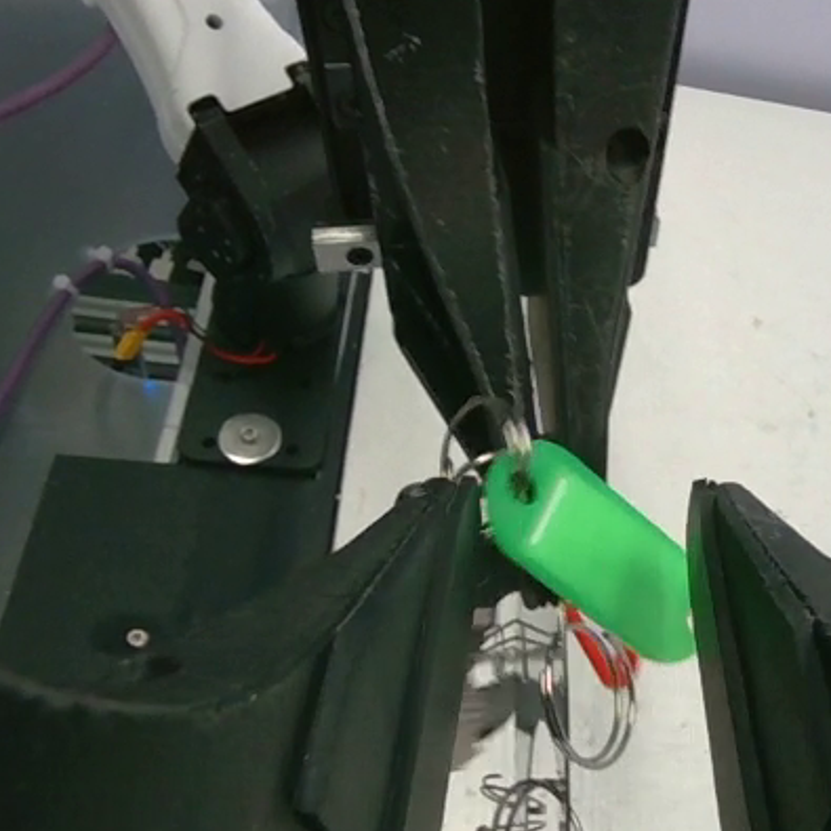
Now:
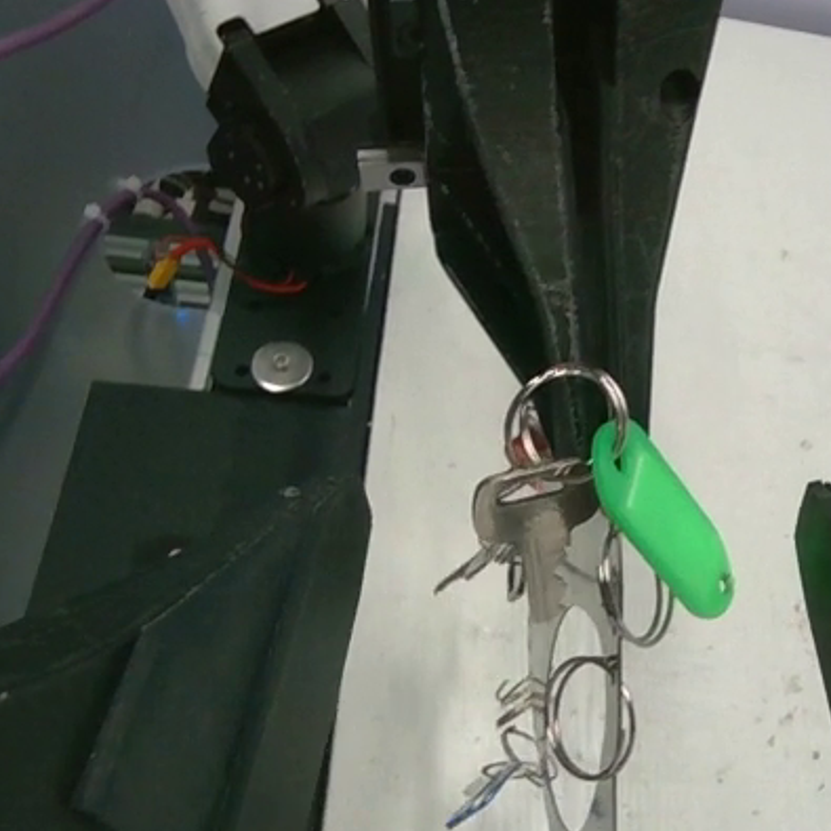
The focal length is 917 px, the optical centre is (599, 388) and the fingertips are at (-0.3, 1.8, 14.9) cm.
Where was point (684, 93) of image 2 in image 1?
[633, 154]
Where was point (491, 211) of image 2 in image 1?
[429, 283]
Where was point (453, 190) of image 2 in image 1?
[402, 266]
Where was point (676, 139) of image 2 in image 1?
[626, 202]
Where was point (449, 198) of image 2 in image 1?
[399, 276]
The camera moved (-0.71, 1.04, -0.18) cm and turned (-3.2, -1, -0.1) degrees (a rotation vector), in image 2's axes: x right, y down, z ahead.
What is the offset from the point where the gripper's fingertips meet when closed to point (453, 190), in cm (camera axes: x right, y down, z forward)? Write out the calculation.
Same point in image 1: (402, 266)
Lens distortion: small
Without the rotation = (402, 266) rotated by (3.2, 1, 0.1) degrees = (417, 214)
Disparity in x = 417 - 453 = -36 px
Pixels from centre = 417 - 599 = -182 px
Depth = (focal length * move right - pixels from centre * move ahead) / disparity = (917 * (-0.71) - (-182) * (-0.18)) / (-36) = (-651.07 - 32.76) / (-36) = -683.83 / (-36) = 19.0 cm
Right of the camera = (x - centre x) * depth / focal length = (453 - 599) * 19.0 / 917 = -3.0 cm
Down from the camera = (y - centre y) * depth / focal length = (190 - 388) * 19.0 / 917 = -4.1 cm
From the fingertips = (right, down, depth) - fingertips = (-3.0, -4.1, 19.0) - (-0.3, 1.8, 14.9) = (-2.7, -5.9, 4.1) cm
Between the fingers? no
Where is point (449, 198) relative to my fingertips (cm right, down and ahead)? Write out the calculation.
Same point in image 1: (399, 276)
Lens distortion: small
Without the rotation = (399, 276) rotated by (3.2, 1, 0.1) degrees = (414, 224)
Disparity in x = 414 - 449 = -35 px
Pixels from centre = 414 - 599 = -185 px
Depth = (focal length * move right - pixels from centre * move ahead) / disparity = (917 * (-0.71) - (-185) * (-0.18)) / (-35) = (-651.07 - 33.3) / (-35) = -684.37 / (-35) = 19.6 cm
Right of the camera = (x - centre x) * depth / focal length = (449 - 599) * 19.6 / 917 = -3.2 cm
Down from the camera = (y - centre y) * depth / focal length = (198 - 388) * 19.6 / 917 = -4.1 cm
From the fingertips = (right, down, depth) - fingertips = (-3.2, -4.1, 19.6) - (-0.3, 1.8, 14.9) = (-2.9, -5.9, 4.7) cm
Between the fingers? no
